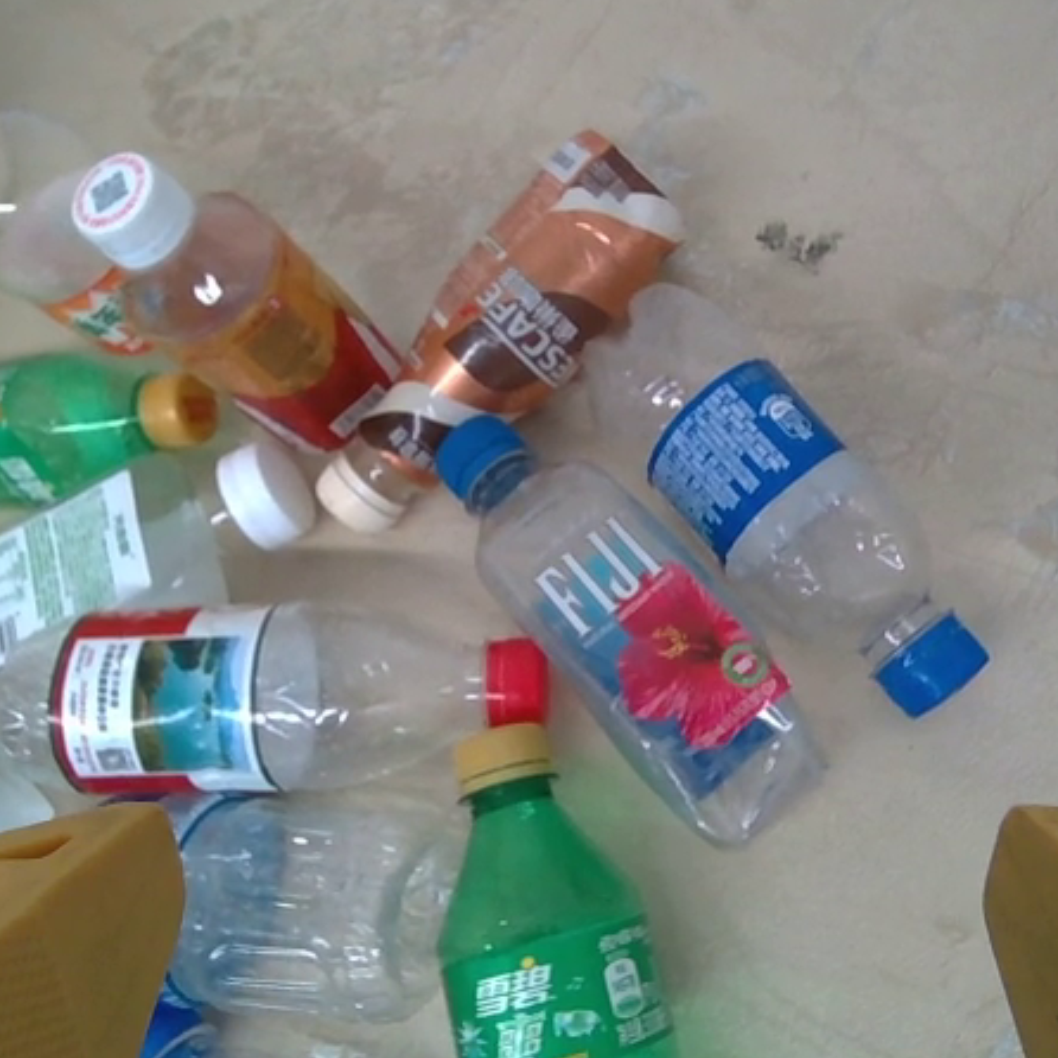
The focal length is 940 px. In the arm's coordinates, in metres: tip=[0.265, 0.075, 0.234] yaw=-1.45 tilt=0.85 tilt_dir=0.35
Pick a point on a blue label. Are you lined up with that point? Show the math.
Blue label: at (748, 435)
Spot straight below the gripper: (744, 852)
Gap right in the picture ~ 0.008 m
Gap up in the picture ~ 0.118 m
Picture right, in the arm's axes = (cos(yaw), sin(yaw)) = (cos(-1.45), sin(-1.45)) = (0.121, -0.993)
Picture up, in the arm's axes = (-sin(yaw), cos(yaw)) = (0.993, 0.121)
Move = gap right * picture right + gap up * picture up = 0.008 * (0.121, -0.993) + 0.118 * (0.993, 0.121) = (0.118, 0.006) m
Goal = tip + move = (0.265, 0.075) + (0.118, 0.006) = (0.383, 0.081) m
Length of the move = sqrt(0.118**2 + 0.006**2) = 0.118 m
Lined up (within 0.02 m)? 0.118 >= 0.02, so no
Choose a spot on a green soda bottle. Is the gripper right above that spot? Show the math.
Green soda bottle: at (551, 985)
Spot straight below the gripper: (744, 852)
Gap right in the picture ~ -0.051 m
Gap up in the picture ~ -0.033 m
Picture right, in the arm's axes = (cos(yaw), sin(yaw)) = (cos(-1.45), sin(-1.45)) = (0.121, -0.993)
Picture up, in the arm's axes = (-sin(yaw), cos(yaw)) = (0.993, 0.121)
Move = gap right * picture right + gap up * picture up = -0.051 * (0.121, -0.993) + (-0.033) * (0.993, 0.121) = (-0.039, 0.047) m
Goal = tip + move = (0.265, 0.075) + (-0.039, 0.047) = (0.226, 0.122) m
Length of the move = sqrt((-0.039)**2 + 0.047**2) = 0.061 m
Lined up (within 0.02 m)? 0.061 >= 0.02, so no
